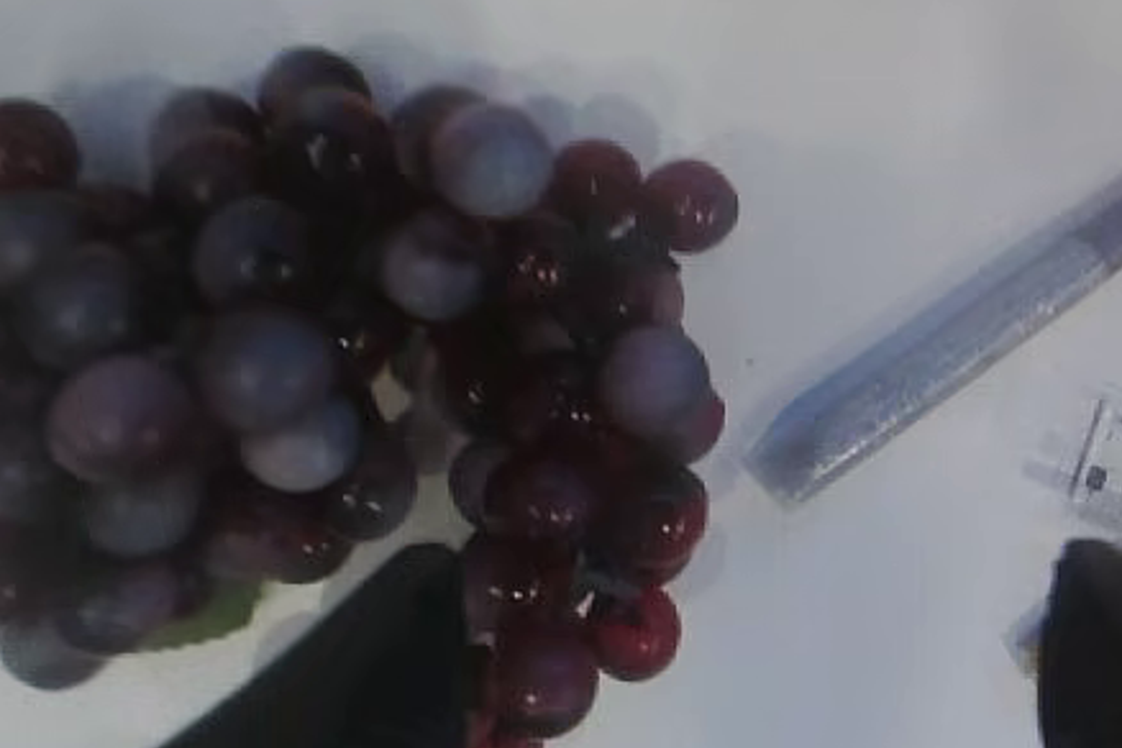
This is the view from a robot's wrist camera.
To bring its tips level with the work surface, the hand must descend 14.1 centimeters.
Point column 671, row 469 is 5.2 centimeters above the work surface.
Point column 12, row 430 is 3.9 centimeters above the work surface.
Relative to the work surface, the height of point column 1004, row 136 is 0.0 centimeters.
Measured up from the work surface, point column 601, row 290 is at 4.5 centimeters.
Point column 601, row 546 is 5.1 centimeters above the work surface.
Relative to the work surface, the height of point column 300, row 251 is 5.7 centimeters.
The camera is 25.0 centimeters above the work surface.
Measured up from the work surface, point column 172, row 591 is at 3.6 centimeters.
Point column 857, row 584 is 0.0 centimeters above the work surface.
